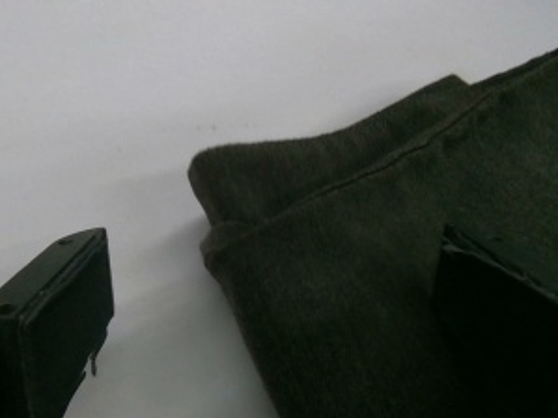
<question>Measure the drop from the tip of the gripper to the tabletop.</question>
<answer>0.9 in</answer>
